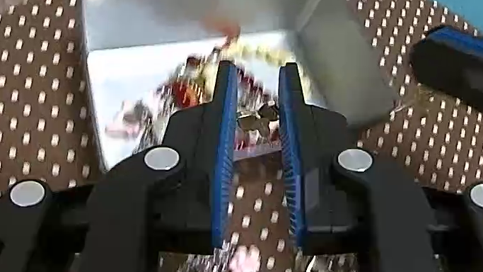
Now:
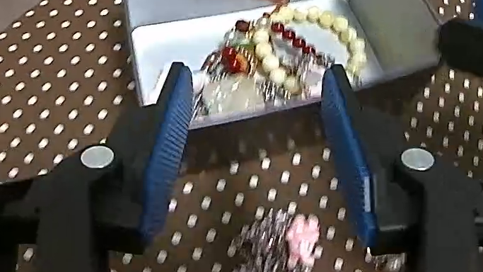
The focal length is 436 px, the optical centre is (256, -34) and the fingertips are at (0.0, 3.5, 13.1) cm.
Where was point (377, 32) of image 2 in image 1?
[324, 71]
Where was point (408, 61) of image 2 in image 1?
[352, 100]
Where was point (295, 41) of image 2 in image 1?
[244, 78]
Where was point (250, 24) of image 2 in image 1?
[201, 60]
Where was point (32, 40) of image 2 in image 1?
out of view
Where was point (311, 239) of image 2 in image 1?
[252, 268]
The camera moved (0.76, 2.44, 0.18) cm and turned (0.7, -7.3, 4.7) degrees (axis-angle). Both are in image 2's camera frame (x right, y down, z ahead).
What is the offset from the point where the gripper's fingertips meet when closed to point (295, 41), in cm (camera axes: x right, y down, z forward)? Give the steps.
Match in image 1: (244, 78)
Lens distortion: small
Without the rotation = (244, 78) rotated by (-0.7, 7.3, -4.7) degrees = (309, 83)
Shift in y = 83 - 41 = 42 px
Pixels from centre = 83 - (-34) = 117 px
Depth = (focal length * move down - pixels from centre * move ahead) / shift = (436 * 2.44 - 117 * 0.18) / 42 = (1063.84 - 21.06) / 42 = 1042.78 / 42 = 24.8 cm
Right of the camera = (x - centre x) * depth / focal length = (295 - 256) * 24.8 / 436 = 2.2 cm
Down from the camera = (y - centre y) * depth / focal length = (41 - (-34)) * 24.8 / 436 = 4.3 cm
From the fingertips = (right, down, depth) - fingertips = (2.2, 4.3, 24.8) - (0.0, 3.5, 13.1) = (2.2, 0.8, 11.7) cm
Would closing now pinch that exact spot? no
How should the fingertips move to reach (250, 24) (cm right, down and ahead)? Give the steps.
Match in image 1: (201, 60)
Lens distortion: small
Without the rotation = (201, 60) rotated by (-0.7, 7.3, -4.7) degrees = (265, 67)
Shift in y = 67 - 24 = 43 px
Pixels from centre = 67 - (-34) = 101 px
Depth = (focal length * move down - pixels from centre * move ahead) / shift = (436 * 2.44 - 101 * 0.18) / 43 = (1063.84 - 18.18) / 43 = 1045.66 / 43 = 24.3 cm
Right of the camera = (x - centre x) * depth / focal length = (250 - 256) * 24.3 / 436 = -0.3 cm
Down from the camera = (y - centre y) * depth / focal length = (24 - (-34)) * 24.3 / 436 = 3.2 cm
From the fingertips = (right, down, depth) - fingertips = (-0.3, 3.2, 24.3) - (0.0, 3.5, 13.1) = (-0.3, -0.3, 11.2) cm
Would closing now pinch that exact spot? no
